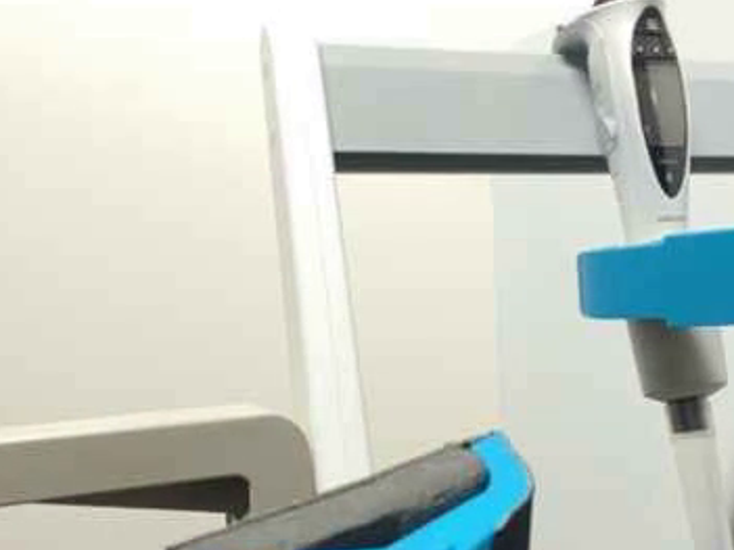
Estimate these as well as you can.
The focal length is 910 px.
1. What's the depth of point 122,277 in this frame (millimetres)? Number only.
963
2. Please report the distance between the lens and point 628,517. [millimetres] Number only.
574
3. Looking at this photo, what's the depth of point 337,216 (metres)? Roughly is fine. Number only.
0.35
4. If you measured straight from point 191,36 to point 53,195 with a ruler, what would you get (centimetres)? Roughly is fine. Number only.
22
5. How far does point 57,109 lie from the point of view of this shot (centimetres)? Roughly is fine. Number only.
97
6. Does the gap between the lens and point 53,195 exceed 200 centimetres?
no
